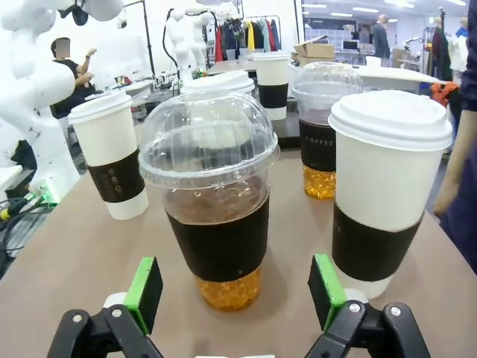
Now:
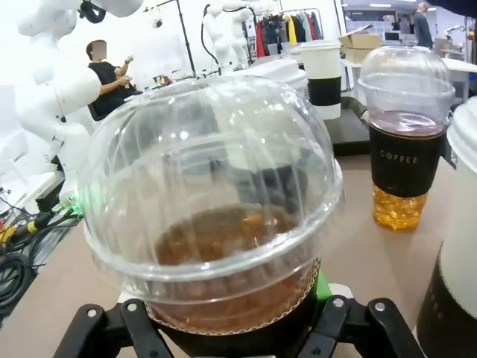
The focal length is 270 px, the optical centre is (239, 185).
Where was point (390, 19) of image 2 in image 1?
[350, 28]
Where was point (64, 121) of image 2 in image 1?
[39, 114]
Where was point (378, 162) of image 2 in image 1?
[305, 146]
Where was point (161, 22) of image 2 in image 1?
[126, 22]
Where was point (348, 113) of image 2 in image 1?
[293, 115]
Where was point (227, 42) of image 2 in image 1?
[187, 46]
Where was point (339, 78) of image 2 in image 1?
[286, 85]
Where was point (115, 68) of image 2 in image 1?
[77, 65]
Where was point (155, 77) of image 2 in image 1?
[116, 78]
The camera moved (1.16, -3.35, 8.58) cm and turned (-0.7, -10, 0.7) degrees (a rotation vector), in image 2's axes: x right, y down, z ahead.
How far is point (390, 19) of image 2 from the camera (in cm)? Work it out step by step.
Same point in image 1: (350, 28)
Lens distortion: too large to triangulate
Depth ≈ 415.5 cm
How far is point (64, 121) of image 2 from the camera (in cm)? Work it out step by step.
Same point in image 1: (39, 114)
Lens distortion: too large to triangulate
Depth ≈ 59.9 cm
